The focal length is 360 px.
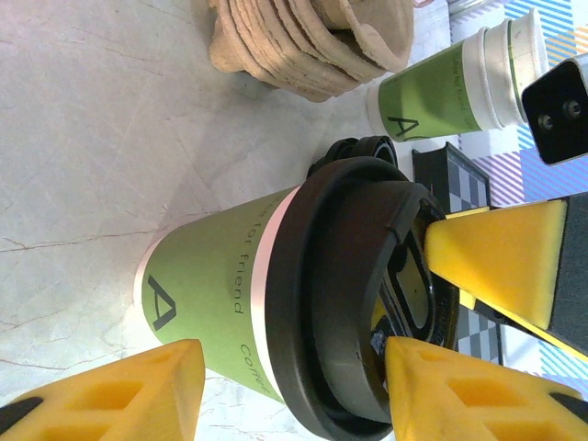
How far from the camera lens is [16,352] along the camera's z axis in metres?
0.134

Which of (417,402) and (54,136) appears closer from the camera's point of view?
(417,402)

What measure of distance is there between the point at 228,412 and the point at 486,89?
0.295m

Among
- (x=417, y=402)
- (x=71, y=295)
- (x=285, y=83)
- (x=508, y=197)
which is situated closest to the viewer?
(x=417, y=402)

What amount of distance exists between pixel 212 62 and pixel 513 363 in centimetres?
62.3

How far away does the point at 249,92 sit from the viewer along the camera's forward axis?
239 millimetres

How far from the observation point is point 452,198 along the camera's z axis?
1.336 feet

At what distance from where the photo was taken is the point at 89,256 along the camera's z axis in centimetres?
15.6

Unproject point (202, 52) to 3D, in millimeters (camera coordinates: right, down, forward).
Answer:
(-51, -100, 213)

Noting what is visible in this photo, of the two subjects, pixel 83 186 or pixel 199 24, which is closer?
pixel 83 186

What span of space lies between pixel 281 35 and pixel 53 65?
10.0 centimetres

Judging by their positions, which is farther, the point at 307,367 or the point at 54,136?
the point at 54,136

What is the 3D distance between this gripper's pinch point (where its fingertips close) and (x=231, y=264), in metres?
0.034

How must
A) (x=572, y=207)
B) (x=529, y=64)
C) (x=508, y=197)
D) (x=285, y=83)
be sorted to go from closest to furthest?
(x=572, y=207) → (x=285, y=83) → (x=529, y=64) → (x=508, y=197)

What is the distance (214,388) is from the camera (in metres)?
0.197

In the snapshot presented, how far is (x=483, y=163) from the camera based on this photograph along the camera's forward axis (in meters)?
0.626

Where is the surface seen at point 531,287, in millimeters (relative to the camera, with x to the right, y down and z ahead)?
(65, 17, 95)

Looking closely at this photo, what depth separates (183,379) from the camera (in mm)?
77

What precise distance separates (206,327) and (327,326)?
49mm

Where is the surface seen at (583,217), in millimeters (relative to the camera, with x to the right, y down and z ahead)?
(76, -1, 92)

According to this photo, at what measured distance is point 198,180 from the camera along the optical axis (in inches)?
7.97

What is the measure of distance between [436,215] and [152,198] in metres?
0.133

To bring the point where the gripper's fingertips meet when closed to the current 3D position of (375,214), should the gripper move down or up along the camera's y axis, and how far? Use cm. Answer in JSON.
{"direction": "up", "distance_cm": 3.7}

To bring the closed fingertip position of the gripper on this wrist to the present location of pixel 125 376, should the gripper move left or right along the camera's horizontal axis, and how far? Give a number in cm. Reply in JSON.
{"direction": "left", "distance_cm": 3.3}

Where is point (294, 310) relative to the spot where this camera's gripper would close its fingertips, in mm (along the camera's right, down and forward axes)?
(1, -14, -6)

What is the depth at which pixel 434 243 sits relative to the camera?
0.381ft

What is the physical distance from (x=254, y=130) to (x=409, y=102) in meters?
0.167
